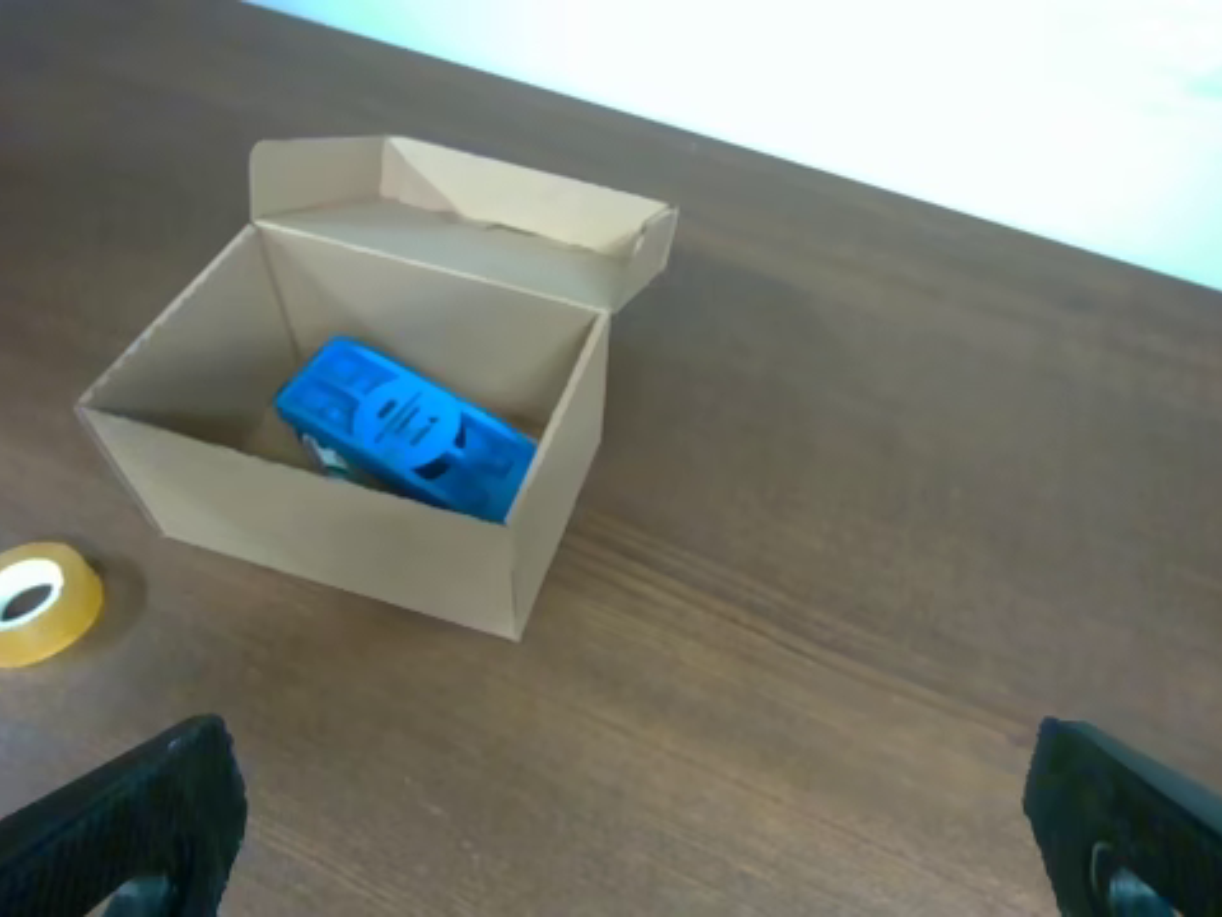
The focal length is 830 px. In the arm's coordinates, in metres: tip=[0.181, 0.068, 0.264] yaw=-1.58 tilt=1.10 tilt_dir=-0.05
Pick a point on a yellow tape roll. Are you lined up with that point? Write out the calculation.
Yellow tape roll: at (24, 607)
Where the gripper would land, going straight down: below the picture
Error right in the picture ≈ -0.270 m
Error up in the picture ≈ 0.148 m
Picture right, in the arm's axes = (cos(yaw), sin(yaw)) = (cos(-1.58), sin(-1.58)) = (-0.009, -1.000)
Picture up, in the arm's axes = (-sin(yaw), cos(yaw)) = (1.000, -0.009)
Move = error right * picture right + error up * picture up = -0.270 * (-0.009, -1.000) + 0.148 * (1.000, -0.009) = (0.150, 0.269) m
Target = tip + move = (0.181, 0.068) + (0.150, 0.269) = (0.331, 0.337) m
Distance to move = sqrt(0.150^2 + 0.269^2) = 0.308 m
Lined up (within 0.02 m)? 0.308 >= 0.02, so no
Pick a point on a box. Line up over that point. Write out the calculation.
Box: at (454, 255)
Where the gripper would land, going straight down: below the picture
Error right in the picture ≈ -0.086 m
Error up in the picture ≈ 0.317 m
Picture right, in the arm's axes = (cos(yaw), sin(yaw)) = (cos(-1.58), sin(-1.58)) = (-0.009, -1.000)
Picture up, in the arm's axes = (-sin(yaw), cos(yaw)) = (1.000, -0.009)
Move = error right * picture right + error up * picture up = -0.086 * (-0.009, -1.000) + 0.317 * (1.000, -0.009) = (0.318, 0.083) m
Target = tip + move = (0.181, 0.068) + (0.318, 0.083) = (0.499, 0.151) m
Distance to move = sqrt(0.318^2 + 0.083^2) = 0.329 m
Lined up to begin with (within 0.02 m)? 0.329 >= 0.02, so no
